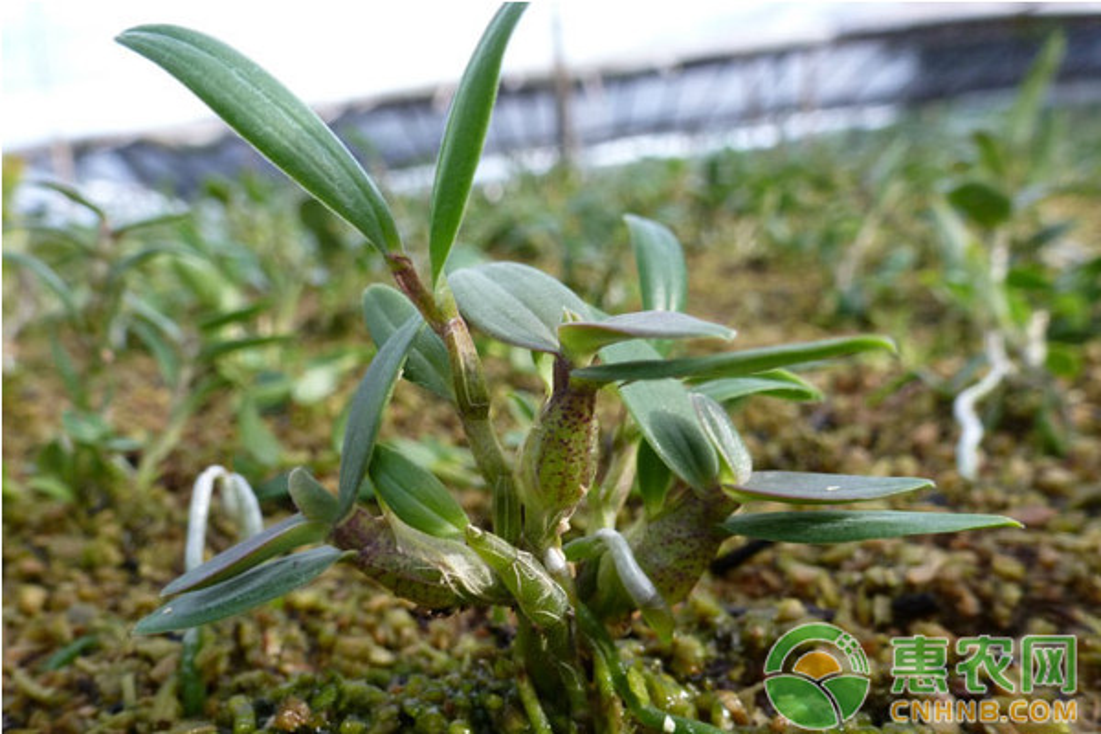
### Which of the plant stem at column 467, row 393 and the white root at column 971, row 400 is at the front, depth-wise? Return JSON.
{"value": "plant stem"}

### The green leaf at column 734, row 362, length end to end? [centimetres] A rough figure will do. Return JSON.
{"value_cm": 3}

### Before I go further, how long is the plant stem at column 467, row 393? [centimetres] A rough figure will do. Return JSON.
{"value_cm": 4}

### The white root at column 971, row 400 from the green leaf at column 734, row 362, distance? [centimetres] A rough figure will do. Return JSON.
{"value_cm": 15}

